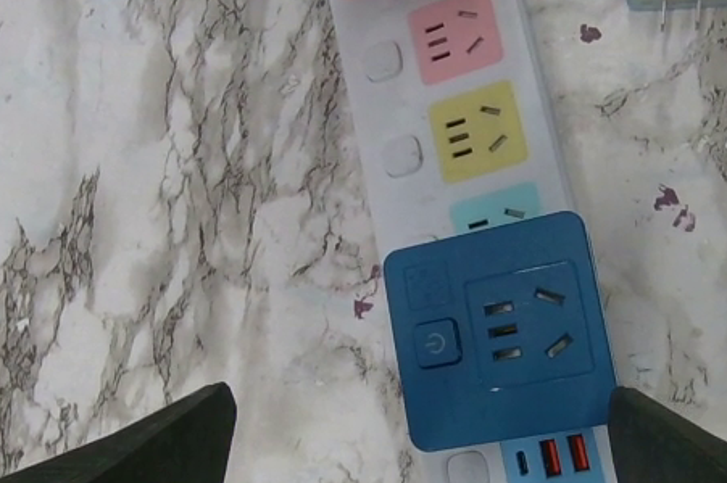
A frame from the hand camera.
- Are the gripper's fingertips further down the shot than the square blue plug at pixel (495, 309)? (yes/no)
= yes
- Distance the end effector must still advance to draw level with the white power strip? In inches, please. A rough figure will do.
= 6
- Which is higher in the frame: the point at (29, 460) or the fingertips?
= the fingertips
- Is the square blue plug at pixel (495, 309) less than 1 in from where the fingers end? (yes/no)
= no
